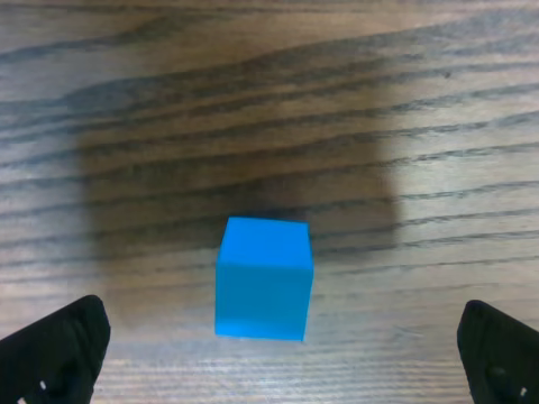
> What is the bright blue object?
A cube
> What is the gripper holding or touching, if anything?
Nothing; its fingers are open.
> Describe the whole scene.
A bright blue cube sits on a brown wooden surface with dark, wavy grain lines. Two black gripper fingers show at the lower left and lower right corners. A soft shadow falls across the wood around and behind the cube.
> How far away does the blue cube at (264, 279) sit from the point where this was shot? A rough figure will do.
Roughly 10 centimetres
